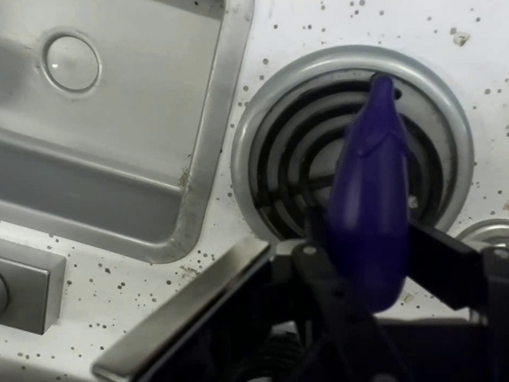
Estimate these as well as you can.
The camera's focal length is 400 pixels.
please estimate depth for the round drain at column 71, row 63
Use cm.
Around 27 centimetres
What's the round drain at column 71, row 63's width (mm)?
Around 37 millimetres
